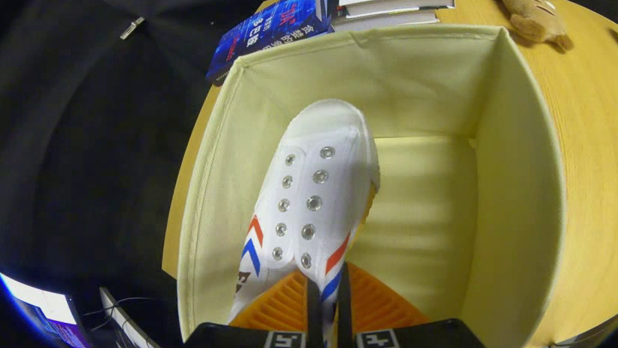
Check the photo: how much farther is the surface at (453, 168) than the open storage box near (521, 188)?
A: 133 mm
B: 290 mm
A
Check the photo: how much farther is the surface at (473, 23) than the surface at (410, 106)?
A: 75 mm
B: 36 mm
A
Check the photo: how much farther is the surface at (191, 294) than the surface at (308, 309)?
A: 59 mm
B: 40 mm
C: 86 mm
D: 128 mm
B
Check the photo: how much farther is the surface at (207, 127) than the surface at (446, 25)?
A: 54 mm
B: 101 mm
A
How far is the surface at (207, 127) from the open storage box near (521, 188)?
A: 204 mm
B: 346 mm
A
